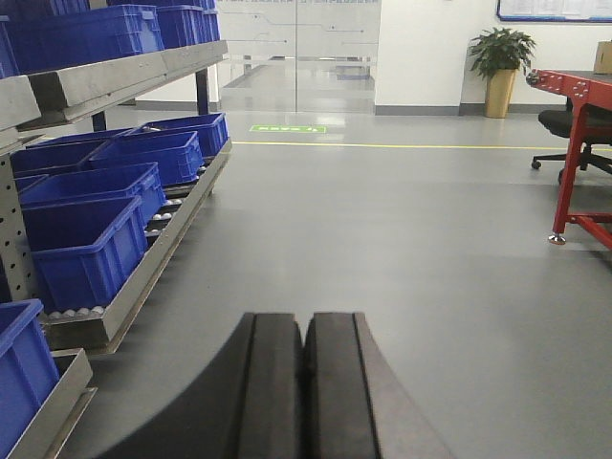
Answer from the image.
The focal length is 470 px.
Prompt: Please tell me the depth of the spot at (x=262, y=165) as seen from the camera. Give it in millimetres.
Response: 3574 mm

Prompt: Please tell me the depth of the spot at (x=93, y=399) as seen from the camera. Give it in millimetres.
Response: 1347 mm

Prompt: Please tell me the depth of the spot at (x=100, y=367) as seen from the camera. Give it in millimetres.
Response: 1476 mm

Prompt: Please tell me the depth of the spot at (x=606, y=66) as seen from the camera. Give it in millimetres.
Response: 2311 mm

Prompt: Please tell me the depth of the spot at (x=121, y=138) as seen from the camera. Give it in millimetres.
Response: 2443 mm

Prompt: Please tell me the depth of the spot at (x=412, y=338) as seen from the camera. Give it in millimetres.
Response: 1629 mm

